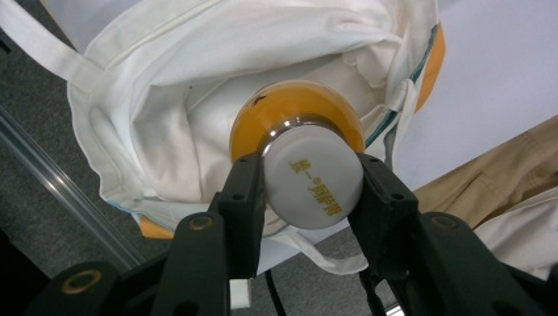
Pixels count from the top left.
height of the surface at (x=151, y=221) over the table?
6.5 cm
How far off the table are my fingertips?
20.5 cm
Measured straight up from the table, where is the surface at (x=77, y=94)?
6.6 cm
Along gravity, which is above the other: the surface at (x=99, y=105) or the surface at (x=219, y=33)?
the surface at (x=219, y=33)
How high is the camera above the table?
31.3 cm
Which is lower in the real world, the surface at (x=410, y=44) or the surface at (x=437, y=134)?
the surface at (x=437, y=134)
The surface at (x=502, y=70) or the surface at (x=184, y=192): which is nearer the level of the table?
the surface at (x=502, y=70)
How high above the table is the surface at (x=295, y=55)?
9.3 cm
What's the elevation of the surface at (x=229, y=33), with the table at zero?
8.7 cm
